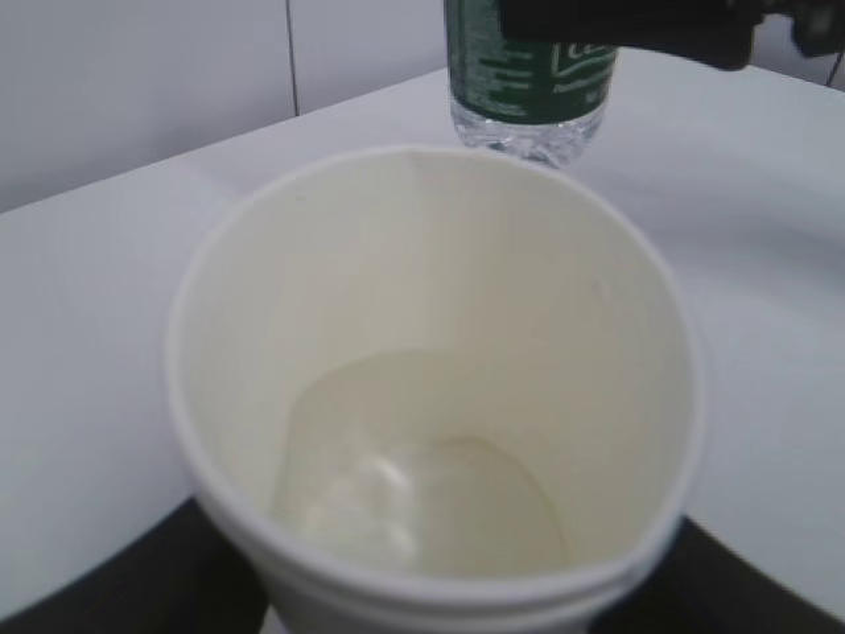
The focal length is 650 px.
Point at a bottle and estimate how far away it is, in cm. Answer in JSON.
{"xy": [530, 99], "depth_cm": 21.3}
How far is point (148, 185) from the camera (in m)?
0.35
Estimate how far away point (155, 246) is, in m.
0.31
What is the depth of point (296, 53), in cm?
43.4
